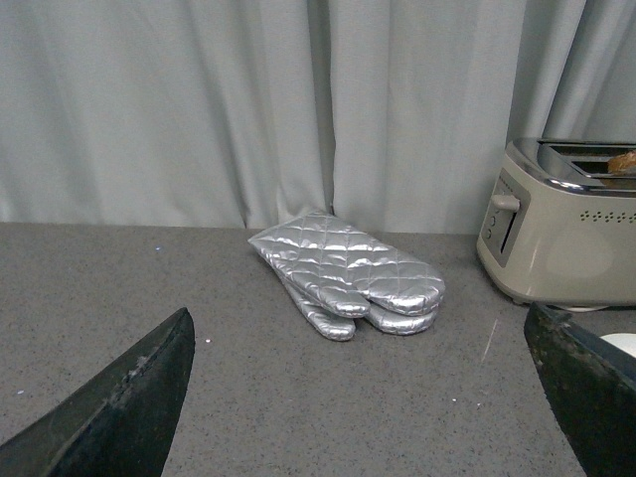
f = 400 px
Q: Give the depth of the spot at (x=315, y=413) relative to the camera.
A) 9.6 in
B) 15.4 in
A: B)
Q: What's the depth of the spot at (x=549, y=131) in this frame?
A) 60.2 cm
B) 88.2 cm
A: A)
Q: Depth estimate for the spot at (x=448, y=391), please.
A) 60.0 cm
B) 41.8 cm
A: B)
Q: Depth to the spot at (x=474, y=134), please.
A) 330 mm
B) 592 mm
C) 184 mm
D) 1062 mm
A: B)
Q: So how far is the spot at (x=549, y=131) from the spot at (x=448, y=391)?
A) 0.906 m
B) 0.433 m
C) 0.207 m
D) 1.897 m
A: B)
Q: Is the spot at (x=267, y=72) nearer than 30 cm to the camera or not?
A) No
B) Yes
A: A)
